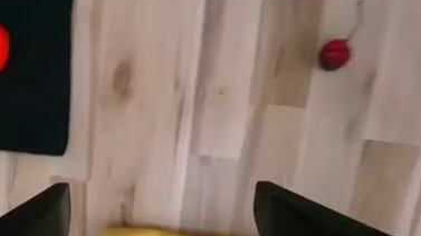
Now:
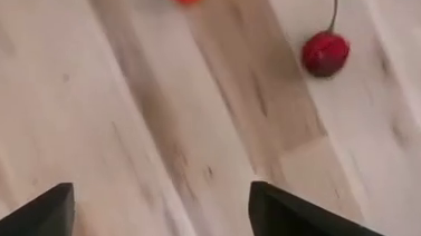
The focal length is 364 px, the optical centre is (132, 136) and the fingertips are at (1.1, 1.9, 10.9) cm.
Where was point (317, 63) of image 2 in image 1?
[326, 58]
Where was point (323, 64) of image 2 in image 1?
[329, 60]
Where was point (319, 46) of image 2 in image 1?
[334, 47]
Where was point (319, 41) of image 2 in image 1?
[336, 44]
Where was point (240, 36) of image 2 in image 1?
[291, 16]
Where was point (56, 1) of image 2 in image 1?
out of view
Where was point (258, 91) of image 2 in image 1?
[279, 57]
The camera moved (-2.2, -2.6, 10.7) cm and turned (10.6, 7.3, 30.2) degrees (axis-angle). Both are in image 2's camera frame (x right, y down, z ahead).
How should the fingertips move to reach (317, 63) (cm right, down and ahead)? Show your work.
In image 1: (326, 58)
Lens distortion: small
With the camera's turn undone = (326, 58) rotated by (-10.6, -7.3, -30.2) degrees = (223, 58)
Disparity in x = 223 - 317 = -94 px
Pixels from centre = 223 - 132 = 91 px
Depth = (focal length × move right - pixels from centre × move ahead) / disparity = (364 × (-2.2) - 91 × 10.7) / (-94) = (-800.8 - 973.7) / (-94) = -1774.5 / (-94) = 18.9 cm
Right of the camera = (x - centre x) × depth / focal length = (317 - 132) × 18.9 / 364 = 9.6 cm
Down from the camera = (y - centre y) × depth / focal length = (63 - 136) × 18.9 / 364 = -3.8 cm
From the fingertips = (right, down, depth) - fingertips = (9.6, -3.8, 18.9) - (1.1, 1.9, 10.9) = (8.5, -5.7, 8.0) cm
Would closing now pinch that exact spot? no
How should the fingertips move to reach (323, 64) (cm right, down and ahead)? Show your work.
In image 1: (329, 60)
Lens distortion: small
With the camera's turn undone = (329, 60) rotated by (-10.6, -7.3, -30.2) degrees = (226, 59)
Disparity in x = 226 - 323 = -97 px
Pixels from centre = 226 - 132 = 94 px
Depth = (focal length × move right - pixels from centre × move ahead) / disparity = (364 × (-2.2) - 94 × 10.7) / (-97) = (-800.8 - 1005.8) / (-97) = -1806.6 / (-97) = 18.6 cm
Right of the camera = (x - centre x) × depth / focal length = (323 - 132) × 18.6 / 364 = 9.8 cm
Down from the camera = (y - centre y) × depth / focal length = (64 - 136) × 18.6 / 364 = -3.7 cm
From the fingertips = (right, down, depth) - fingertips = (9.8, -3.7, 18.6) - (1.1, 1.9, 10.9) = (8.7, -5.6, 7.7) cm
Would closing now pinch that exact spot? no
